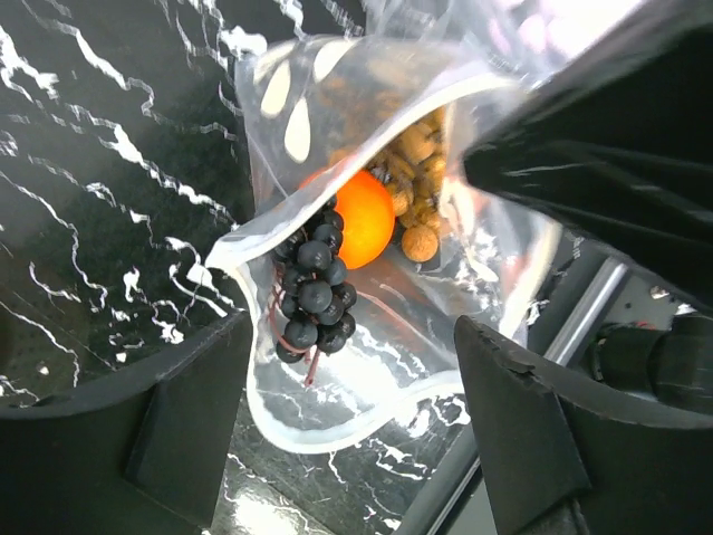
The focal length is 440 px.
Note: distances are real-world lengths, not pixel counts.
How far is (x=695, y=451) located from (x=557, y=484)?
0.034m

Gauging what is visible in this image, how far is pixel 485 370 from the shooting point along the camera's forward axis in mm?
116

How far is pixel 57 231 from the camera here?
307 millimetres

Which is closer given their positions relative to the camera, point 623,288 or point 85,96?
point 85,96

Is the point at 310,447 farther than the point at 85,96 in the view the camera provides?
No

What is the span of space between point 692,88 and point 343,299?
198 millimetres

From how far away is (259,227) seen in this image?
16.5 cm

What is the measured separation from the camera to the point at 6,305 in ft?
0.970

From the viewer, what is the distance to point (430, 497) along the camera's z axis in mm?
367

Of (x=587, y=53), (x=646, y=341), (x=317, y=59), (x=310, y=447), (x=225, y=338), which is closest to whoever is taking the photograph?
(x=587, y=53)

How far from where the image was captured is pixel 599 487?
0.062 metres

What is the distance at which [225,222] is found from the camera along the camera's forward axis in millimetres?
338

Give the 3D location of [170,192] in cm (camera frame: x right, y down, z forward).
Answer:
(-14.1, -5.7, 32.9)

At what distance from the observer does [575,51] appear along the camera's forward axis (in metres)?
0.337

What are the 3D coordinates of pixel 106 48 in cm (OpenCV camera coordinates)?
(-18.7, -16.4, 32.4)

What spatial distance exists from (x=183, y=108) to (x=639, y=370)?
0.424m

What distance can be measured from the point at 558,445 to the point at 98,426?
0.244 feet

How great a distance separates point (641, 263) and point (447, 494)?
0.335m

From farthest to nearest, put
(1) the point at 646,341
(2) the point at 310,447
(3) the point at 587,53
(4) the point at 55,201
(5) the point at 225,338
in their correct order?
(1) the point at 646,341 > (4) the point at 55,201 > (2) the point at 310,447 > (5) the point at 225,338 > (3) the point at 587,53

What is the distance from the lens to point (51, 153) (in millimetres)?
310

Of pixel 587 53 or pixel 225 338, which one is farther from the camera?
pixel 225 338

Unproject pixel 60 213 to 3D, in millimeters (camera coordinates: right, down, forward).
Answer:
(-211, -38, 308)

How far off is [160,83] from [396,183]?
197 millimetres
